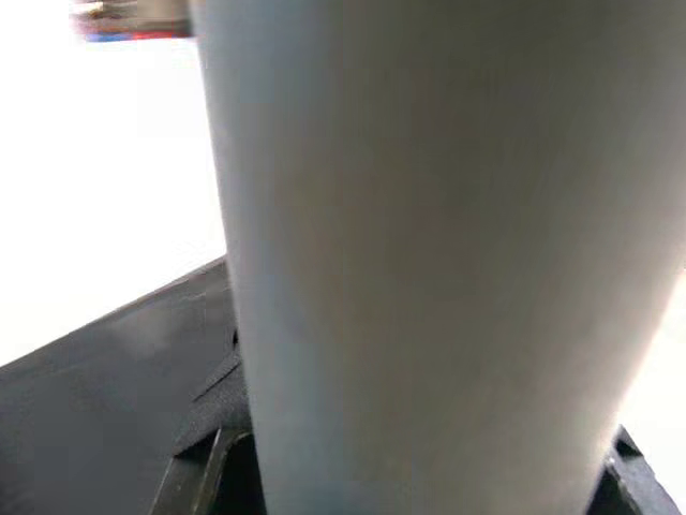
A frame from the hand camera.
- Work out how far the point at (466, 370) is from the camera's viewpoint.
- 5.0 centimeters
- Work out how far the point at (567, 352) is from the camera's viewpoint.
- 5.1 centimeters
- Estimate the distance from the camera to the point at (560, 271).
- 4.6 centimeters
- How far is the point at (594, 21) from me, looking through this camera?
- 3.7 centimeters
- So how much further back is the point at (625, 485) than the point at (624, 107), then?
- 2.0 centimeters
